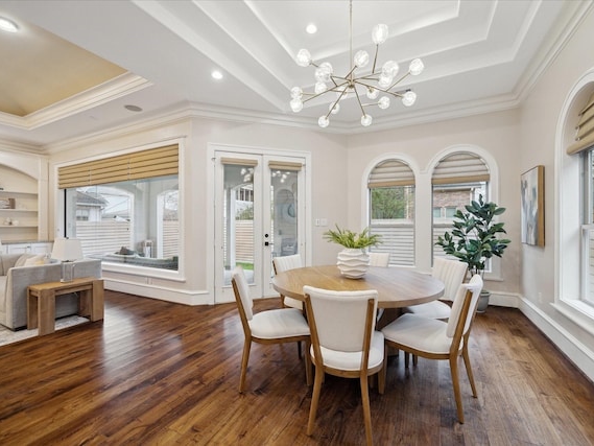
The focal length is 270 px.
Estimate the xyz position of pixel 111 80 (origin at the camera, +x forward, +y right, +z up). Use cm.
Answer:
(378, -246, 189)

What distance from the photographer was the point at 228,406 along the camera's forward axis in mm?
1817

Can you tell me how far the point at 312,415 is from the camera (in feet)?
5.00

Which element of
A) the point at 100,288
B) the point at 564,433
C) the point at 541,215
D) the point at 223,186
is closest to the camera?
the point at 564,433

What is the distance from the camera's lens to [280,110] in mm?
4176

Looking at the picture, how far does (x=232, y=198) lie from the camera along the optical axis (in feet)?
14.1

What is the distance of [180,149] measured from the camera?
421cm

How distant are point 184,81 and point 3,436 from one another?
11.2 ft

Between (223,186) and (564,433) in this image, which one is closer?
(564,433)

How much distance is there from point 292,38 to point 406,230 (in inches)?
123

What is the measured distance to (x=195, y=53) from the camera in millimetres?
2838

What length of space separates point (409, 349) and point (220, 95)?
3.68 m

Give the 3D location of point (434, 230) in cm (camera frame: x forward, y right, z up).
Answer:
(418, 217, -12)

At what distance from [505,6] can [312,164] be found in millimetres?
2871

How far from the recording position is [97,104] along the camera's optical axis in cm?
408

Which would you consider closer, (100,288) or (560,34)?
(560,34)

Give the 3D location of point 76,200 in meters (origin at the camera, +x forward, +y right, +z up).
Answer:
(5.98, -4.57, 0.48)

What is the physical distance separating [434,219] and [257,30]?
3.48 meters

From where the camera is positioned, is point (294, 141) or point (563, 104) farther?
point (294, 141)

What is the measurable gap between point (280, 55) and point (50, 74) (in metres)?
3.22

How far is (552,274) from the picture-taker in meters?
2.62

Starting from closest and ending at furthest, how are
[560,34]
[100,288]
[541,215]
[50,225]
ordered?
[560,34] < [541,215] < [100,288] < [50,225]

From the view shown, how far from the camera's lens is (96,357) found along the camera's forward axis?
2532mm
